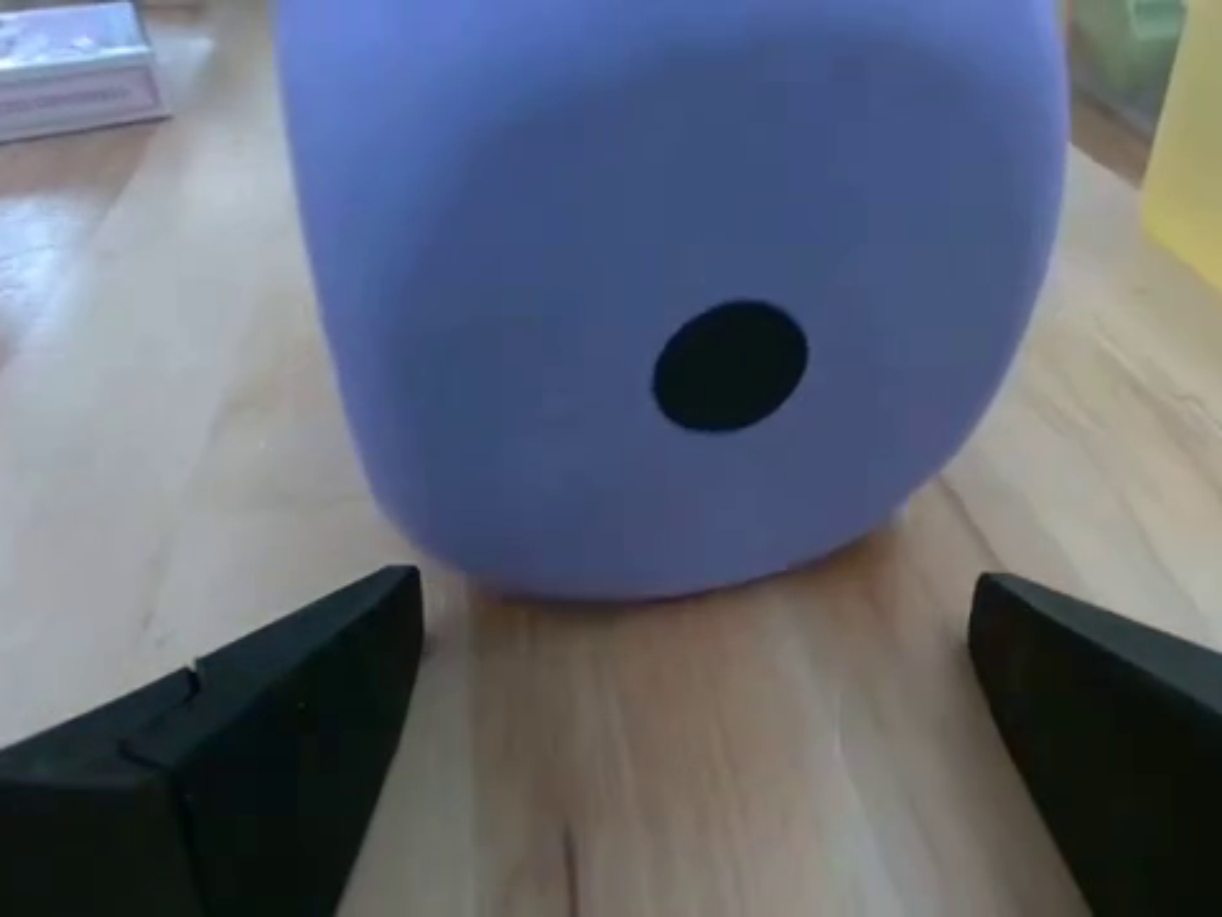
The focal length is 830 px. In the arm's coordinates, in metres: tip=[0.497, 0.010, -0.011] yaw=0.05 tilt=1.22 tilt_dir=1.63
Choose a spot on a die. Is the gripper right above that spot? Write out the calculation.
Die: pixel (675, 281)
Going straight down, the gripper lands at: (705, 601)
Offset right in the picture ~ -0.005 m
Offset up in the picture ~ -0.006 m, after correcting for the viewing angle (in raw pixels, the point is above the landing spot)
Picture right, in the arm's axes = (cos(yaw), sin(yaw)) = (cos(0.05), sin(0.05)) = (0.999, 0.050)
Picture up, in the arm's axes = (-sin(yaw), cos(yaw)) = (-0.050, 0.999)
Move = offset right * picture right + offset up * picture up = -0.005 * (0.999, 0.050) + (-0.006) * (-0.050, 0.999) = (-0.005, -0.006) m
Goal = tip + move = (0.497, 0.010) + (-0.005, -0.006) = (0.492, 0.004) m
Length of the move = sqrt((-0.005)**2 + (-0.006)**2) = 0.008 m
Lined up (within 0.02 m)? 0.008 < 0.02, so yes
